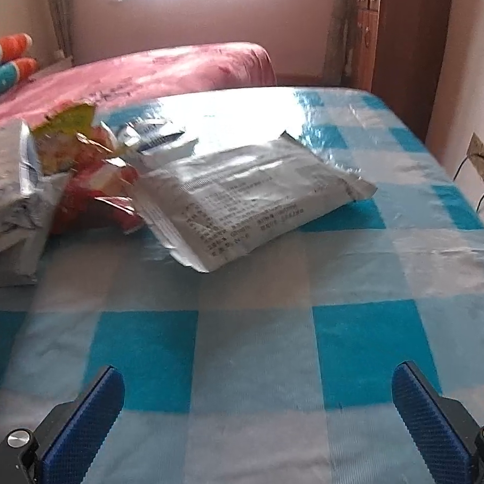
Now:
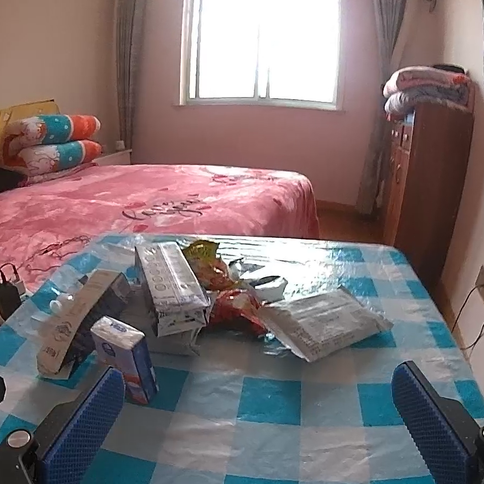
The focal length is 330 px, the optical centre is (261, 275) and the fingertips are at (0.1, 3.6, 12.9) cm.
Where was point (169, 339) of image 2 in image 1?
out of view
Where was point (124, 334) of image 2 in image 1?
out of view
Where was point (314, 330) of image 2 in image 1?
[219, 206]
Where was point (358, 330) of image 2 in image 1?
[311, 199]
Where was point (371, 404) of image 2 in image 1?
[341, 355]
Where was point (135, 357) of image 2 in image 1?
out of view
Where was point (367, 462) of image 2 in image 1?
out of view
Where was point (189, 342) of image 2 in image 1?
[19, 265]
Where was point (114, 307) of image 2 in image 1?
out of view
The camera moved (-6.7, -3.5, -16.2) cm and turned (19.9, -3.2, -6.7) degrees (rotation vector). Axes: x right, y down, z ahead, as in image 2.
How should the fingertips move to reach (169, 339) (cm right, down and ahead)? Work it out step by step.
In image 1: out of view, so can't triangulate
Estimated depth: about 32.6 cm
Right of the camera: about -9.5 cm
Down from the camera: about 6.6 cm
From the fingertips = (right, down, depth) - fingertips = (-9.5, 6.6, 32.6) - (0.1, 3.6, 12.9) = (-9.6, 3.0, 19.7) cm
Between the fingers? no
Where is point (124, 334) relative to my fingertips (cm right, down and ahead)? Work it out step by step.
In image 1: out of view, so can't triangulate
Estimated depth: about 25.3 cm
Right of the camera: about -11.3 cm
Down from the camera: about 4.9 cm
From the fingertips = (right, down, depth) - fingertips = (-11.3, 4.9, 25.3) - (0.1, 3.6, 12.9) = (-11.4, 1.3, 12.4) cm
Between the fingers? no
